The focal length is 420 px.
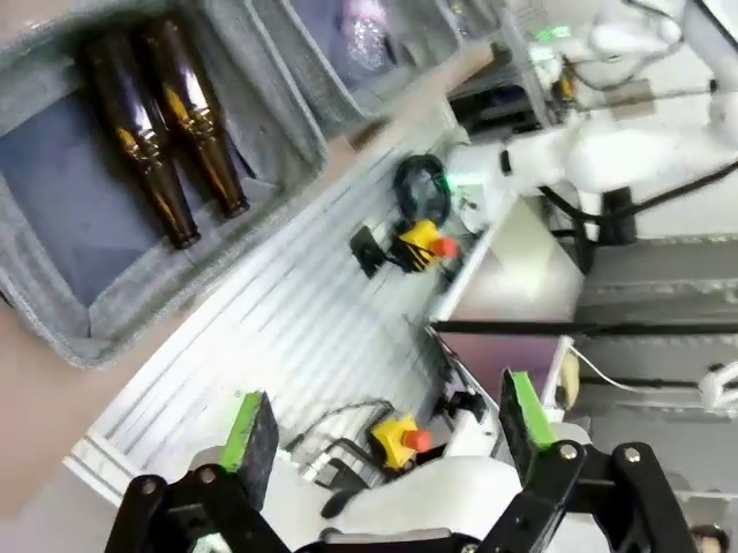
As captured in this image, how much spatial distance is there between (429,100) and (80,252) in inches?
24.04

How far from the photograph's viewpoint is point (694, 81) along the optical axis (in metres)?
2.104

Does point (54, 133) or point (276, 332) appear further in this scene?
point (276, 332)

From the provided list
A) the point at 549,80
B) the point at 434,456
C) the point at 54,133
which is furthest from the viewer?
the point at 549,80

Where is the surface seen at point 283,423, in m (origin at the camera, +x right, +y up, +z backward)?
(-0.130, -0.211, -0.594)

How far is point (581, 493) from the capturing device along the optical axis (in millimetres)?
88

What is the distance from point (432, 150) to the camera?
0.919 m

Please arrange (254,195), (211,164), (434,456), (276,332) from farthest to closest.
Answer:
(434,456), (276,332), (254,195), (211,164)

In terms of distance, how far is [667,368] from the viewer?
239.6 centimetres

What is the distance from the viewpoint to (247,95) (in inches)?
14.27

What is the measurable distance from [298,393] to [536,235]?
34.09 inches

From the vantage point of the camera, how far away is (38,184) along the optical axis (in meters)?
0.243

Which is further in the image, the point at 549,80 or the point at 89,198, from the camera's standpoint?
the point at 549,80

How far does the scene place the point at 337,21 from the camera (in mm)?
487

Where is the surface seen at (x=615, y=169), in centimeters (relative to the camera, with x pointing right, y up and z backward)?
(46.0, 21.2, -67.1)

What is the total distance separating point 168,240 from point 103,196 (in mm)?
70

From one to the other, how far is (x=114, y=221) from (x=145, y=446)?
0.295 meters

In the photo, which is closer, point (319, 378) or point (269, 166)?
point (269, 166)

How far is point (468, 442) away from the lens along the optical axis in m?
0.803

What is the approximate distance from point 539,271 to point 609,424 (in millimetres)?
2104

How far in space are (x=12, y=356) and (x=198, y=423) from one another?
0.296 meters

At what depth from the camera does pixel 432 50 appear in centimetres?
55.3

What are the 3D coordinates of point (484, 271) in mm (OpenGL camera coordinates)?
(273, 27, -966)
